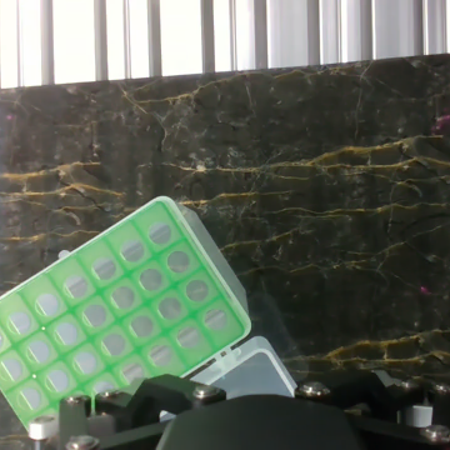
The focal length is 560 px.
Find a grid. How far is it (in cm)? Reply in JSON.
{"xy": [125, 314], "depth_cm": 28.5}
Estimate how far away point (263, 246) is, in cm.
42.0
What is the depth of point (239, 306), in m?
0.291
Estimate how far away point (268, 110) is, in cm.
42.1
